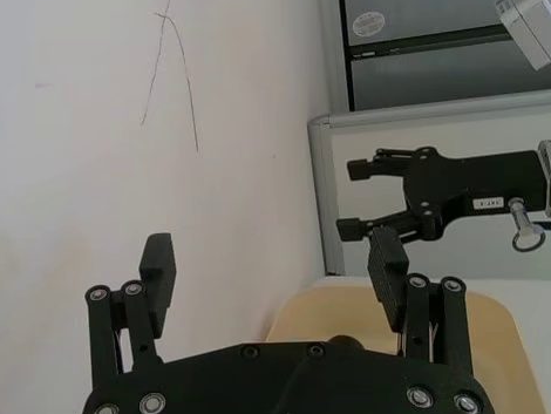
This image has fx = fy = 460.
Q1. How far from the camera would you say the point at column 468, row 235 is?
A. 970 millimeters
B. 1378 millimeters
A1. A.

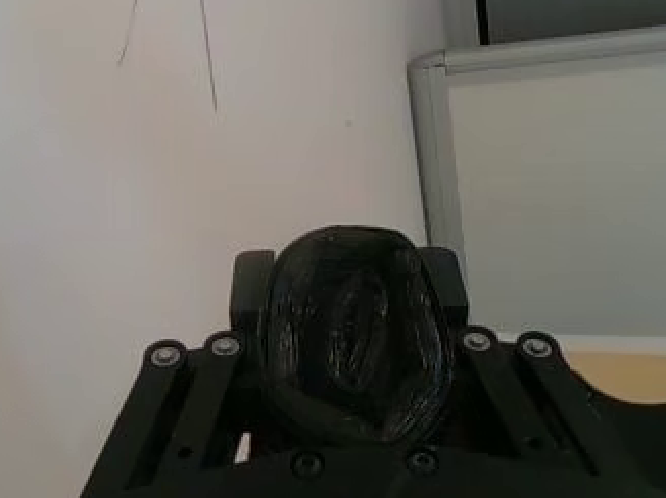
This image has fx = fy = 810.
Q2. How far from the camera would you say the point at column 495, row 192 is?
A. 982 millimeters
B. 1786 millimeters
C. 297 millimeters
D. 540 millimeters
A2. A.

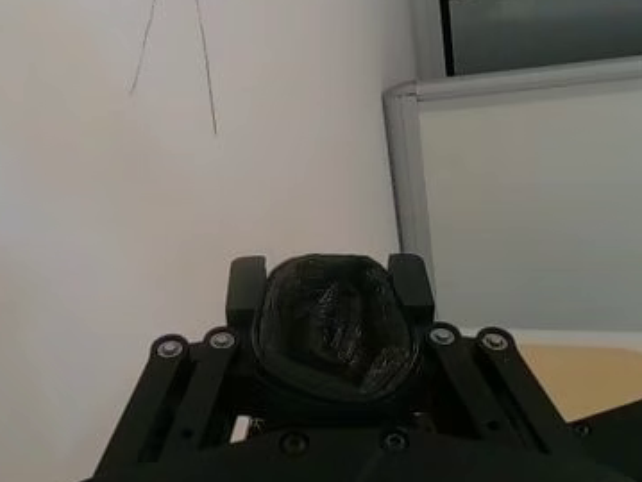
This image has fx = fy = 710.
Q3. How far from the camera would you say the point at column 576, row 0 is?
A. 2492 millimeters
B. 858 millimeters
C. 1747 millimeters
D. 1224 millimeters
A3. D.

